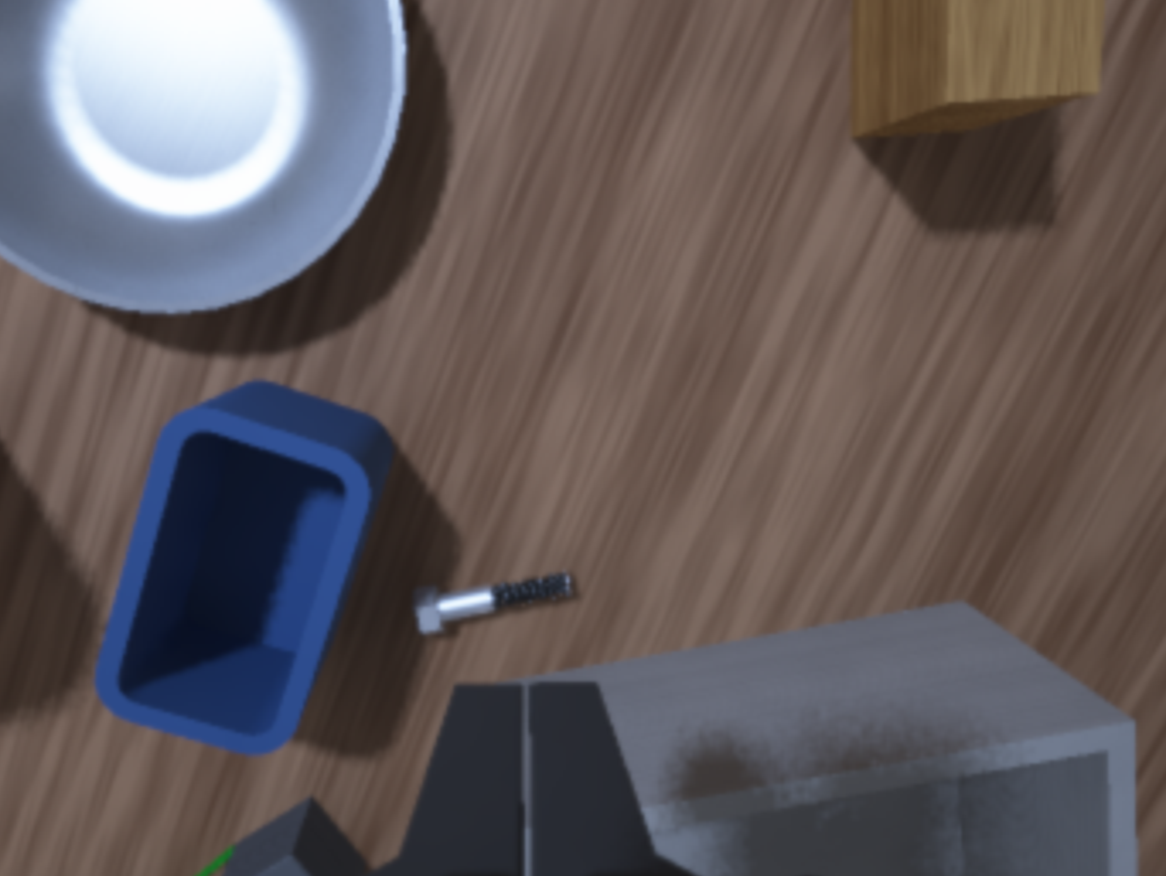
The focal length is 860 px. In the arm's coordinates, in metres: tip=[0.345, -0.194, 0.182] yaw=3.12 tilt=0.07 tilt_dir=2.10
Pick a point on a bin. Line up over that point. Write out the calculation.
Bin: at (240, 564)
Where the gripper would land: (503, 439)
Gap right in the image ≈ -0.093 m
Gap up in the image ≈ -0.043 m
Image right, in the arm's axes = (cos(yaw), sin(yaw)) = (cos(3.12), sin(3.12)) = (-1.000, 0.022)
Image up, in the arm's axes = (-sin(yaw), cos(yaw)) = (-0.022, -1.000)
Move = gap right · image right + gap up · image up = -0.093 · (-1.000, 0.022) + (-0.043) · (-0.022, -1.000) = (0.094, 0.041) m
New position = tip + move = (0.345, -0.194) + (0.094, 0.041) = (0.439, -0.153) m
Distance to move = √(0.094² + 0.041²) = 0.103 m
Lined up before the move (within 0.02 m)? 0.103 ≥ 0.02, so no
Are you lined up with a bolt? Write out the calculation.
Bolt: at (479, 598)
Where the gripper would land: (503, 439)
Gap right in the image ≈ -0.009 m
Gap up in the image ≈ -0.054 m
Image right, in the arm's axes = (cos(yaw), sin(yaw)) = (cos(3.12), sin(3.12)) = (-1.000, 0.022)
Image up, in the arm's axes = (-sin(yaw), cos(yaw)) = (-0.022, -1.000)
Move = gap right · image right + gap up · image up = -0.009 · (-1.000, 0.022) + (-0.054) · (-0.022, -1.000) = (0.010, 0.054) m
New position = tip + move = (0.345, -0.194) + (0.010, 0.054) = (0.355, -0.140) m
Distance to move = √(0.010² + 0.054²) = 0.055 m
Lined up (within 0.02 m)? 0.055 ≥ 0.02, so no
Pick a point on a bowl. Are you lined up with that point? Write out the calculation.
Bowl: at (138, 46)
Where the gripper would land: (503, 439)
Gap right in the image ≈ -0.111 m
Gap up in the image ≈ 0.126 m
Image right, in the arm's axes = (cos(yaw), sin(yaw)) = (cos(3.12), sin(3.12)) = (-1.000, 0.022)
Image up, in the arm's axes = (-sin(yaw), cos(yaw)) = (-0.022, -1.000)
Move = gap right · image right + gap up · image up = -0.111 · (-1.000, 0.022) + 0.126 · (-0.022, -1.000) = (0.108, -0.128) m
New position = tip + move = (0.345, -0.194) + (0.108, -0.128) = (0.453, -0.322) m
Distance to move = √(0.108² + (-0.128)²) = 0.167 m
Lined up (within 0.02 m)? 0.167 ≥ 0.02, so no
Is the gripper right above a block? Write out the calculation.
Block: at (294, 857)
Where the gripper would land: (503, 439)
Gap right in the image ≈ -0.073 m
Gap up in the image ≈ -0.138 m
Image right, in the arm's axes = (cos(yaw), sin(yaw)) = (cos(3.12), sin(3.12)) = (-1.000, 0.022)
Image up, in the arm's axes = (-sin(yaw), cos(yaw)) = (-0.022, -1.000)
Move = gap right · image right + gap up · image up = -0.073 · (-1.000, 0.022) + (-0.138) · (-0.022, -1.000) = (0.076, 0.136) m
New position = tip + move = (0.345, -0.194) + (0.076, 0.136) = (0.421, -0.058) m
Distance to move = √(0.076² + 0.136²) = 0.156 m
Lined up (within 0.02 m)? 0.156 ≥ 0.02, so no
